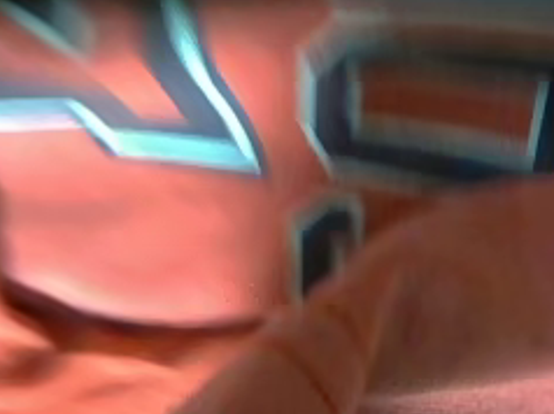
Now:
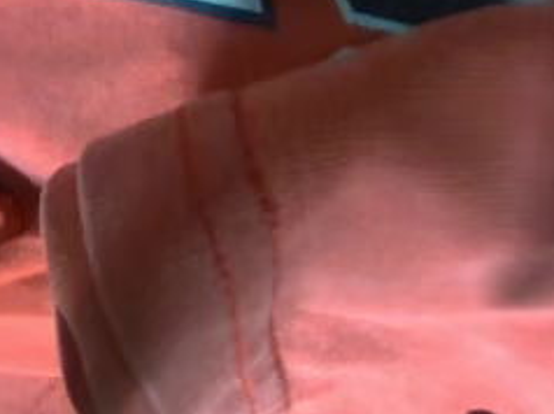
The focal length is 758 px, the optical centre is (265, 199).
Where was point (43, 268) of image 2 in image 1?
[82, 383]
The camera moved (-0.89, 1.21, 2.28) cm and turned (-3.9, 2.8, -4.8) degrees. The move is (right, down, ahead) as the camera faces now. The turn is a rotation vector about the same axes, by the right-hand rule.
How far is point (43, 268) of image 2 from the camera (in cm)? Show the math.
Same point in image 1: (82, 383)
Lens distortion: small
Corrected for the turn = (82, 383) rotated by (3.9, -2.8, 4.8) degrees = (32, 314)
Disparity in y = 314 - 268 = 46 px
Pixels from centre = 314 - 199 = 115 px
Depth = (focal length * move down - pixels from centre * move ahead) / disparity = (758 * 1.21 - 115 * 2.28) / 46 = (917.18 - 262.2) / 46 = 654.98 / 46 = 14.2 cm
